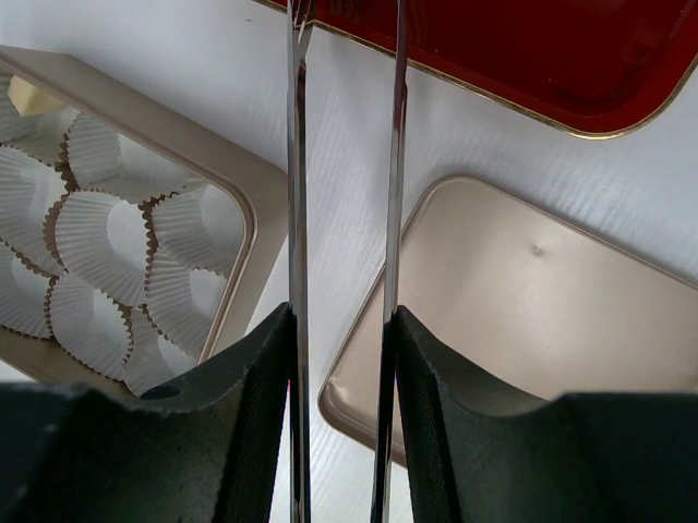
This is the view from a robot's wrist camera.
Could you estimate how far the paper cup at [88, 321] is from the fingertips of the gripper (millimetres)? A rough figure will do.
~224 mm
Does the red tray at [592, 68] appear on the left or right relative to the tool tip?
right
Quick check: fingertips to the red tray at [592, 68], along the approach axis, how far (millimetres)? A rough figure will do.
~107 mm
